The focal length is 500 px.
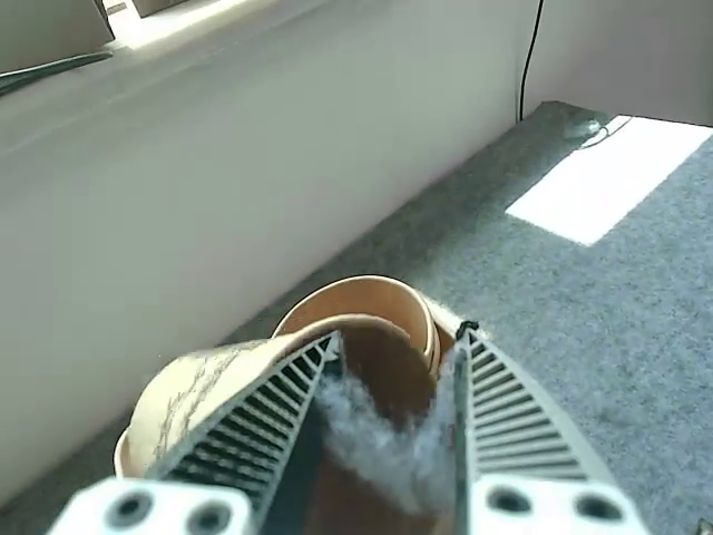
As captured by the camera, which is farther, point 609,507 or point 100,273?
point 100,273

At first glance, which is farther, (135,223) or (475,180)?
(475,180)

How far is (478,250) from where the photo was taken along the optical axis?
0.496 m

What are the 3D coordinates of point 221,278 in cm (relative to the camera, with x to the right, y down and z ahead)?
(-12.7, 1.1, 47.4)

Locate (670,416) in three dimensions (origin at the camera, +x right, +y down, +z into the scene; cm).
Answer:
(20.0, 9.5, 32.1)

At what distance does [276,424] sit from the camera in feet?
0.331

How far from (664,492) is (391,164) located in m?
0.391

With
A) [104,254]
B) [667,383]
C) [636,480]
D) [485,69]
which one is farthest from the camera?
[485,69]

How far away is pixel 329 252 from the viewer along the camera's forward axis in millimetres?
548

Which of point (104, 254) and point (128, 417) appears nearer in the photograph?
point (104, 254)

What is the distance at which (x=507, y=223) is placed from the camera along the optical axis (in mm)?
515

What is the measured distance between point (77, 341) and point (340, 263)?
0.255m

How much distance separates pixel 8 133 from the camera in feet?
1.047

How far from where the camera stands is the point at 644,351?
361 millimetres

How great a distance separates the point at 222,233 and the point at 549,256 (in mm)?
300

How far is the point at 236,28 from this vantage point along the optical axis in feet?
1.245

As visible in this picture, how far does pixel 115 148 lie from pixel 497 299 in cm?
33.0

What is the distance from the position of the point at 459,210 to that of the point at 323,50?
219 mm

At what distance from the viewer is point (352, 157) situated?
1.716ft

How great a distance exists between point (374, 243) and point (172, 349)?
0.233 metres

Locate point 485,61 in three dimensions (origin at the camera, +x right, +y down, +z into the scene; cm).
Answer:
(15.3, -24.3, 59.9)

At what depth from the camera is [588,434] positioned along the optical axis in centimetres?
32.7

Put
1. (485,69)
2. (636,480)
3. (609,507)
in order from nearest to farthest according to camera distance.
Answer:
(609,507), (636,480), (485,69)
